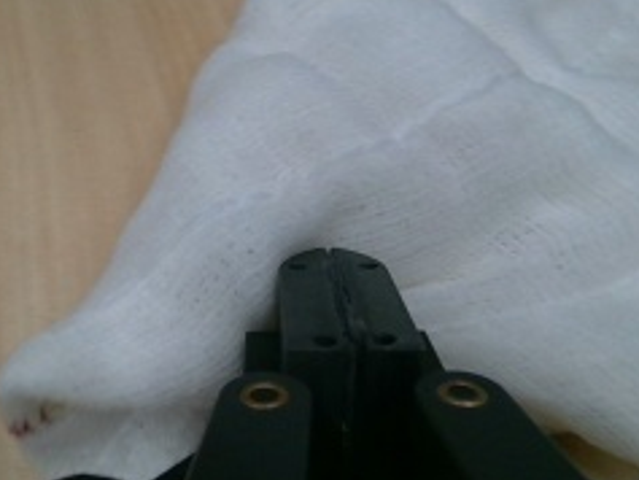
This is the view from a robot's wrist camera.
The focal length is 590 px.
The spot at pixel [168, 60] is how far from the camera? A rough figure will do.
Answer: It's roughly 0.15 m from the lens.
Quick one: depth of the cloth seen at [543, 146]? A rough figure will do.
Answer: It's about 0.12 m away.
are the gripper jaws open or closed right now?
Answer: closed
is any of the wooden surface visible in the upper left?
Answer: yes, it is
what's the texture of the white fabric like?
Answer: loose, gauzy weave
